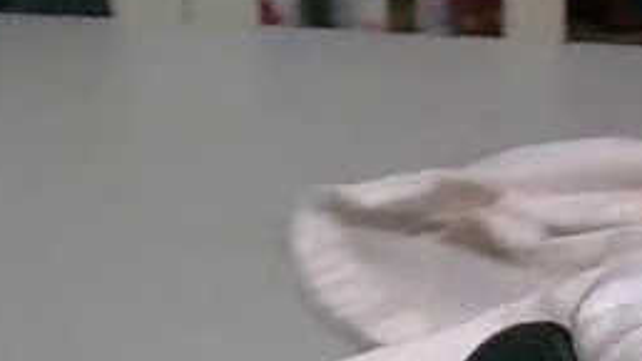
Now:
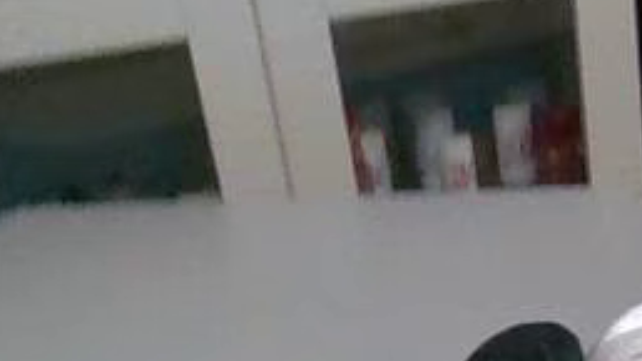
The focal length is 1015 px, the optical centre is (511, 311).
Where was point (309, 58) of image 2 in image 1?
out of view
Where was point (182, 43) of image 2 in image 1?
out of view
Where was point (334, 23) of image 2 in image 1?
out of view
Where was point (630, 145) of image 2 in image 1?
[550, 20]
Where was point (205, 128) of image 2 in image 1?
out of view
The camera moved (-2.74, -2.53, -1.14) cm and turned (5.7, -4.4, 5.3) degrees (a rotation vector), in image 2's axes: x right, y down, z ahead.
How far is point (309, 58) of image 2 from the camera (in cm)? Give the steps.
In image 1: out of view, so can't triangulate
Depth ≈ 91.3 cm
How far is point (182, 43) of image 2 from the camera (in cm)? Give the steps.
In image 1: out of view, so can't triangulate
Depth ≈ 88.5 cm
